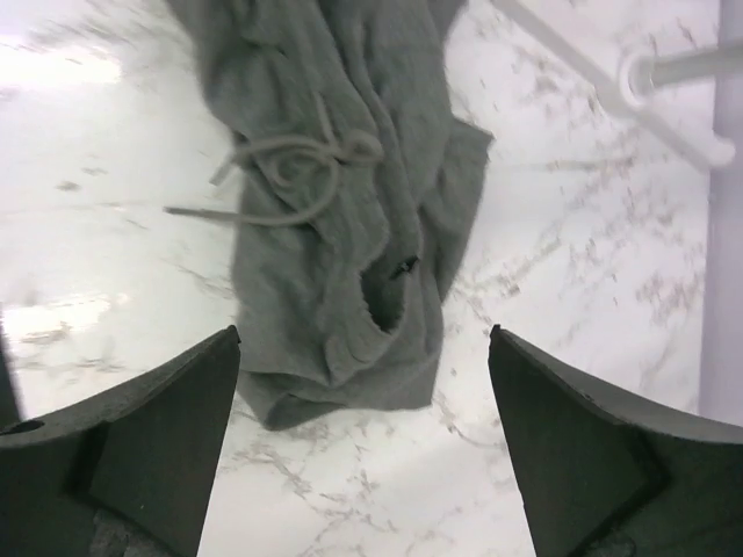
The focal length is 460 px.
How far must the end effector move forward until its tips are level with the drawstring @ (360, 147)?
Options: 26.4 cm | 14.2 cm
14.2 cm

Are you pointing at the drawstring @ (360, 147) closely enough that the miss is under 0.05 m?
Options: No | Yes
Yes

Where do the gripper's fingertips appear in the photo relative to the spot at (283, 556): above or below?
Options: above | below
above

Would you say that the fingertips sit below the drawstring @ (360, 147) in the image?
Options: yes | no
yes

